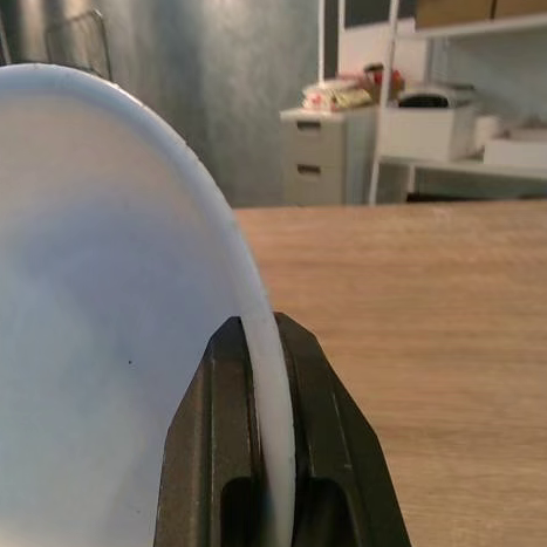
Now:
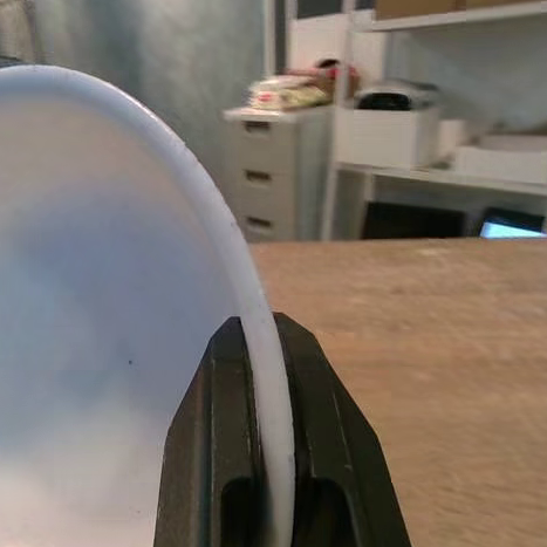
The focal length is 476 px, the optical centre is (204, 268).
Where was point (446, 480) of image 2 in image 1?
[424, 309]
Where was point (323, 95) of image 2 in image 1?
[369, 97]
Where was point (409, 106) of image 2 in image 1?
[447, 105]
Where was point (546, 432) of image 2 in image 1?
[490, 292]
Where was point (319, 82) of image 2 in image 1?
[365, 85]
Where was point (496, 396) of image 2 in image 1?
[465, 279]
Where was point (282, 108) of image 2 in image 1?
[331, 109]
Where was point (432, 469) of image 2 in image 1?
[417, 305]
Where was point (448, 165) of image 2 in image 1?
[481, 157]
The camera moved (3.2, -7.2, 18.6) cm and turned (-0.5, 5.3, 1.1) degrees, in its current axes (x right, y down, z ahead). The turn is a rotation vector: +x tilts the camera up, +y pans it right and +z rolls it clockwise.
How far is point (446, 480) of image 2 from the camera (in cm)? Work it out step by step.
Match in image 1: (424, 309)
Lens distortion: small
With the camera's turn undone = (424, 309) rotated by (0.5, -5.3, -1.1) degrees = (373, 300)
Shift in y = 300 − 480 = -180 px
Pixels from centre = 300 − 268 = 32 px
Depth = (focal length × move down − pixels from centre × move ahead) ÷ shift = (476 × (-7.2) − 32 × 18.6) ÷ (-180) = (-3427.2 − 595.2) ÷ (-180) = -4022.4 ÷ (-180) = 22.3 cm
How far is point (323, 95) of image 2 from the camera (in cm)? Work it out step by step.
Match in image 1: (369, 97)
Lens distortion: small
With the camera's turn undone = (369, 97) rotated by (0.5, -5.3, -1.1) degrees = (318, 94)
Shift in x = 318 − 323 = -5 px, too small to triangulate
Depth by eye ≈ 122.3 cm
